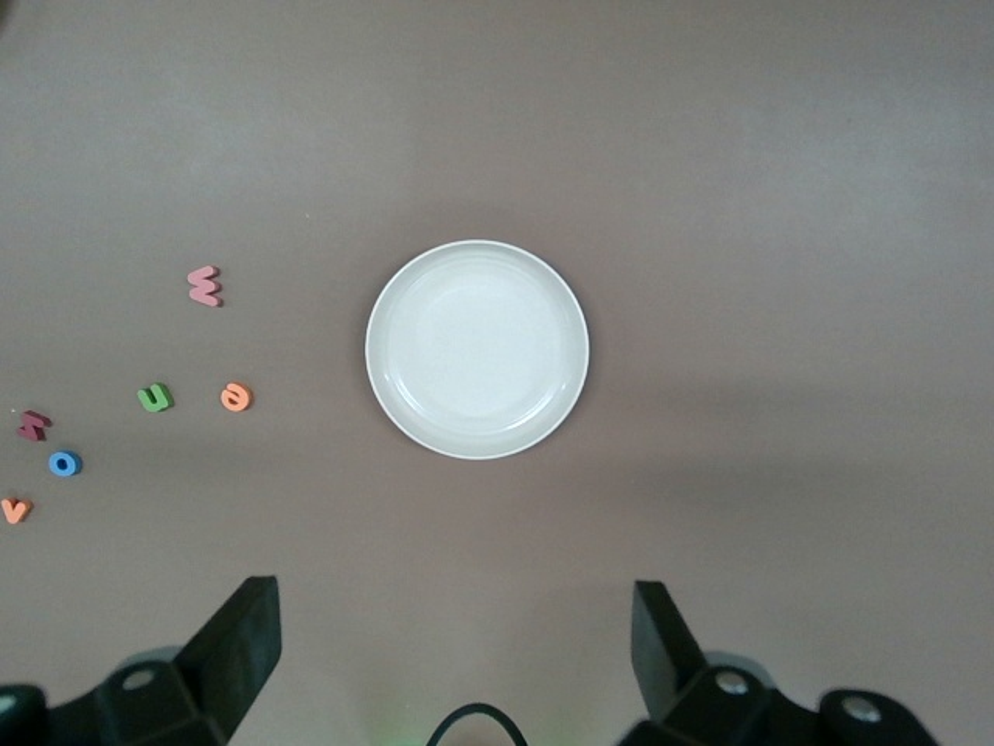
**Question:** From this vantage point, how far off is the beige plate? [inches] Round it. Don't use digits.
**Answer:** twenty-two inches

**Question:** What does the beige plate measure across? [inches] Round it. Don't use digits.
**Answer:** eight inches

